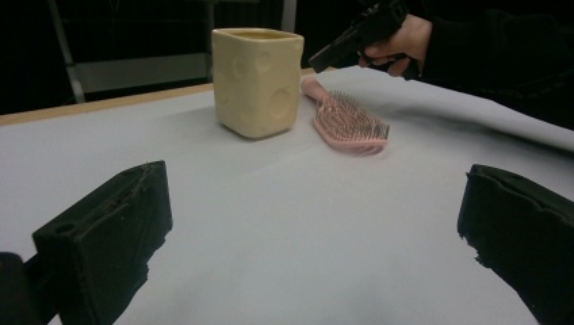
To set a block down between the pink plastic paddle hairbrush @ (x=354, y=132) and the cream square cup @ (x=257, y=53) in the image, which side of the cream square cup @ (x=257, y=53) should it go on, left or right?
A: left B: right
B

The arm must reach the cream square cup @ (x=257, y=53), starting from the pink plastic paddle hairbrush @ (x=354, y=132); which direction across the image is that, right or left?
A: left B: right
A

